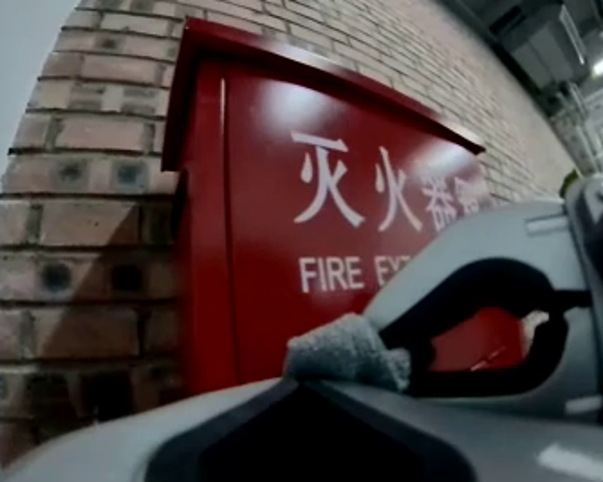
What's the depth of the brick wall at (89, 203) in this frame? Use centimeters. Answer in a sentence.
Answer:
That's 25.7 cm.
please estimate depth for the red fire extinguisher box at (295, 239)
Use centimeters. Tell me briefly.
Answer:
About 13.8 cm from the camera.
In this image, which is closer: pixel (510, 257) or pixel (228, 31)? Tell me briefly.
Answer:
Pixel (510, 257), it seems.
